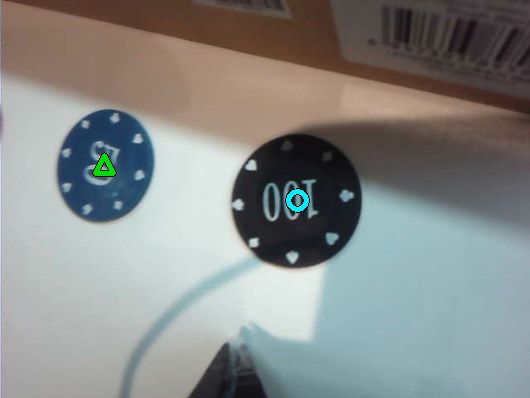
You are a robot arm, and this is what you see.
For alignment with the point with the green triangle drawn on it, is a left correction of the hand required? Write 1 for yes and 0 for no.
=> 1
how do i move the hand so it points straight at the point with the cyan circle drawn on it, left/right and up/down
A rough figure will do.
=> Right: 1 in / up: 1 in.
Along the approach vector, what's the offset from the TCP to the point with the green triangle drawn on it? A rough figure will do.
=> Around 2 in.
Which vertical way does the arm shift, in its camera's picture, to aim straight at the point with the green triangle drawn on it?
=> Up.
